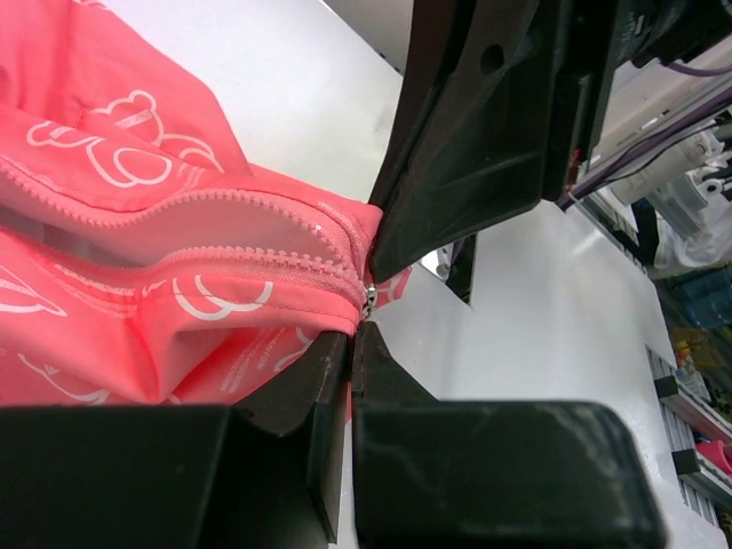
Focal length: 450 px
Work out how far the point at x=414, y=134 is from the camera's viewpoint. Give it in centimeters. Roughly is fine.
about 16 centimeters
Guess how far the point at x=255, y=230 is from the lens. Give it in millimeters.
about 147 millimeters
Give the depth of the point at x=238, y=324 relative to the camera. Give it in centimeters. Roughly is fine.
about 14 centimeters
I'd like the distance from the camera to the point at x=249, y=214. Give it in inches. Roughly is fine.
about 6 inches
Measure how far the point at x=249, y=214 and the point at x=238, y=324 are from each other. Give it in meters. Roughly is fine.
about 0.04 meters
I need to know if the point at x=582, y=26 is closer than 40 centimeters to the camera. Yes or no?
yes
